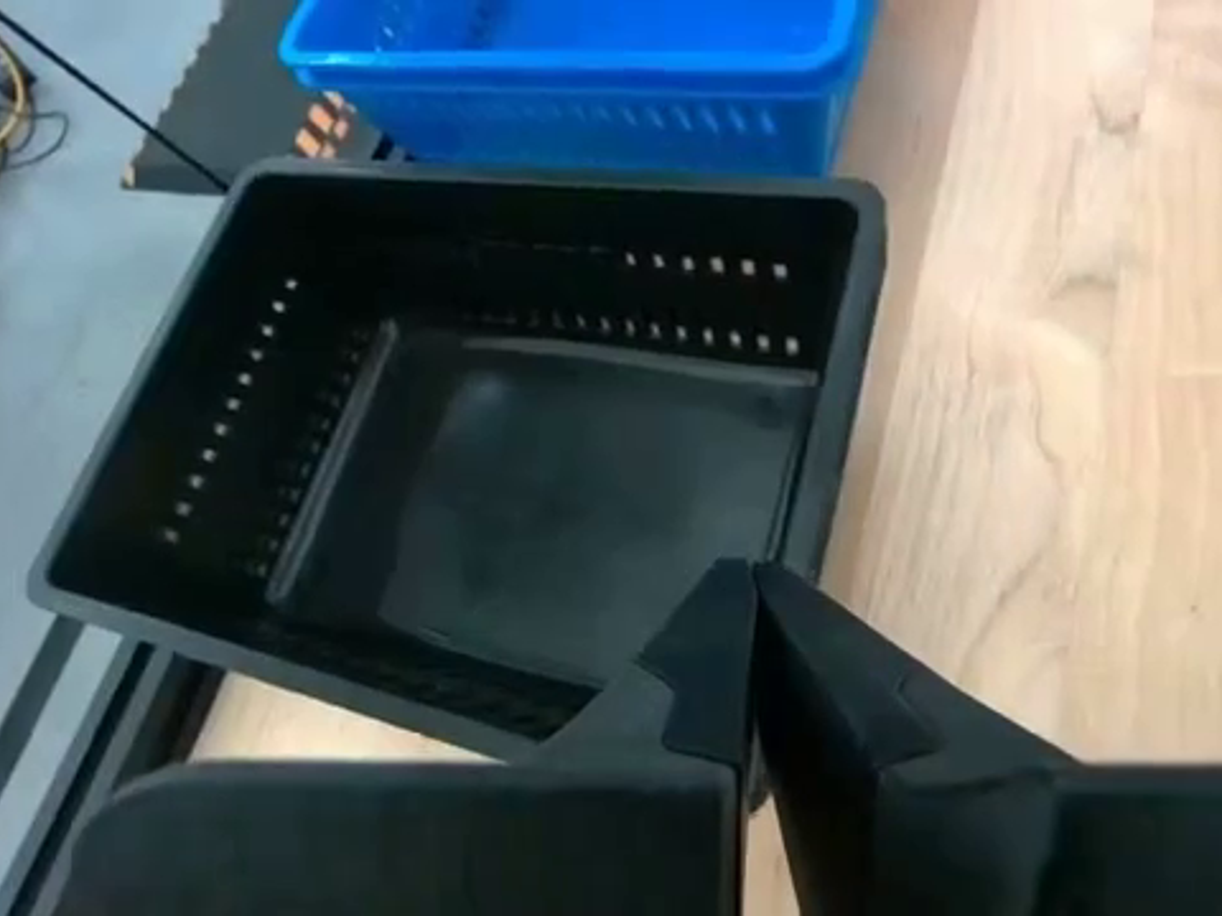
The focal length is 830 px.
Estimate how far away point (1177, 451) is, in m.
0.176
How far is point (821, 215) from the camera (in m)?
0.157
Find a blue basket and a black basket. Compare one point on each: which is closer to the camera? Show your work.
Blue basket: at (594, 85), depth ~ 19.6 cm
Black basket: at (492, 398), depth ~ 22.5 cm
Comparison: 19.6 < 22.5
Answer: blue basket
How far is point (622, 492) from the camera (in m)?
0.203
